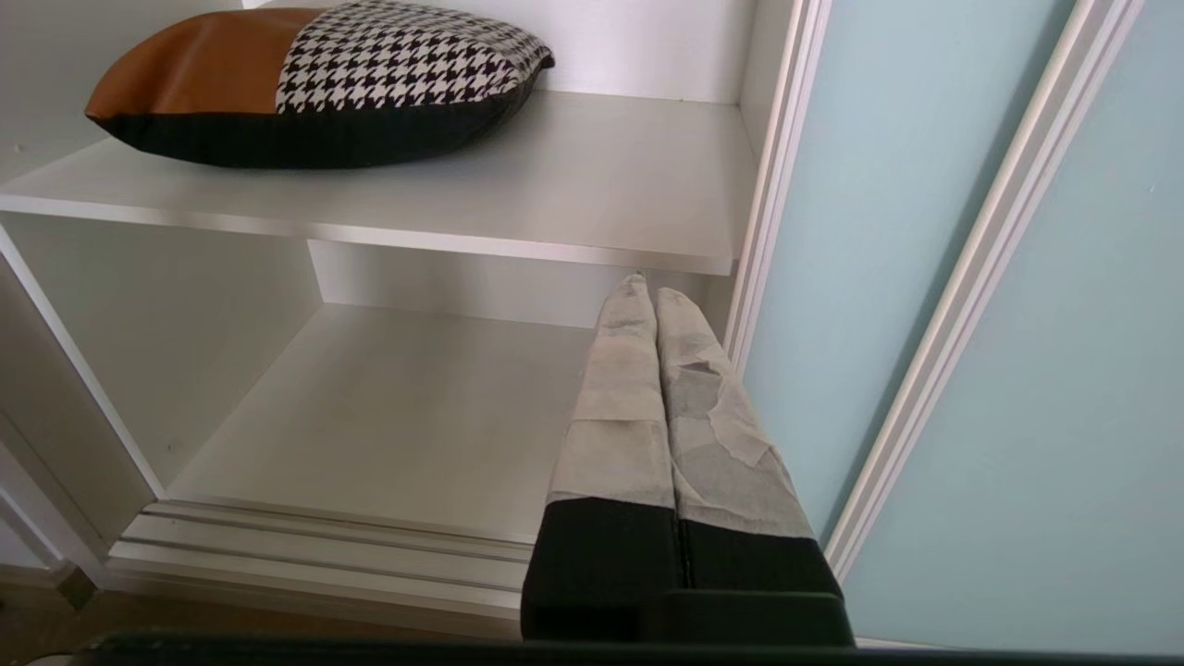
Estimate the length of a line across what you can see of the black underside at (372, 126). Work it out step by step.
True size ≈ 38.4 cm
Opposite edges: (146, 151), (516, 111)
Size in the image = √((516 − 146)² + (151 − 111)²) = 372 px
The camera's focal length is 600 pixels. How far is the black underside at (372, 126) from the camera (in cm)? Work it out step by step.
Depth = focal length × true size / size in the image = 600 × 38.4 / 372 = 61.9 cm
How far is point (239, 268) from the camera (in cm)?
97.2
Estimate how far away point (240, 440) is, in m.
0.952
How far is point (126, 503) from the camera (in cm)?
82.8
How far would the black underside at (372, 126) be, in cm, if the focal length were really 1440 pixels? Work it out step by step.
Depth = focal length × true size / size in the image = 1440 × 38.4 / 372 = 148.6 cm
